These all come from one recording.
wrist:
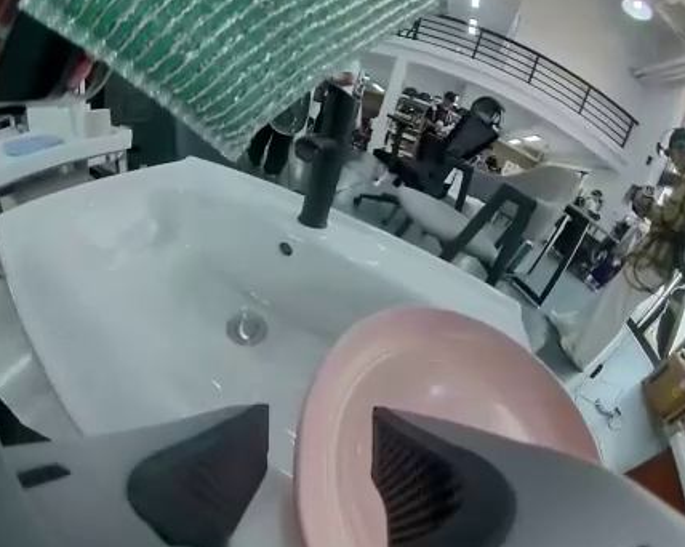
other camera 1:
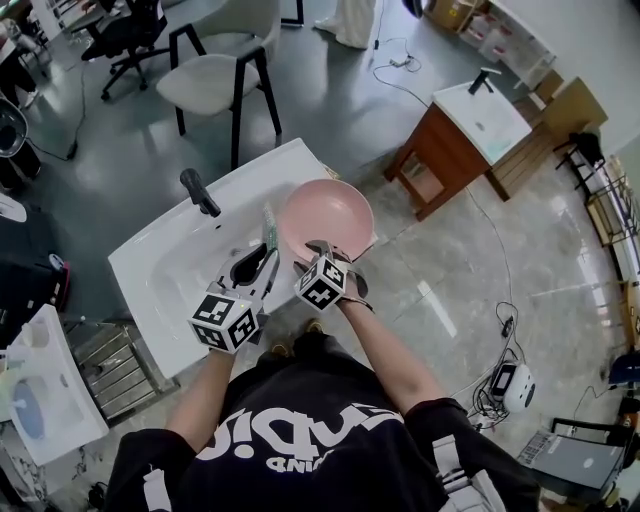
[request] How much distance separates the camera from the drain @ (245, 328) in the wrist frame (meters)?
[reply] 0.312 m
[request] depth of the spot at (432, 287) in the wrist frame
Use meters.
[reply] 0.311 m
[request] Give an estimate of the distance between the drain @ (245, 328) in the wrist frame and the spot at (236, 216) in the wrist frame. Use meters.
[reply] 0.167 m
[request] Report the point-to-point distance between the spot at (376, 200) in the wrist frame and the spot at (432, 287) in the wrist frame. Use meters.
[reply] 1.843 m
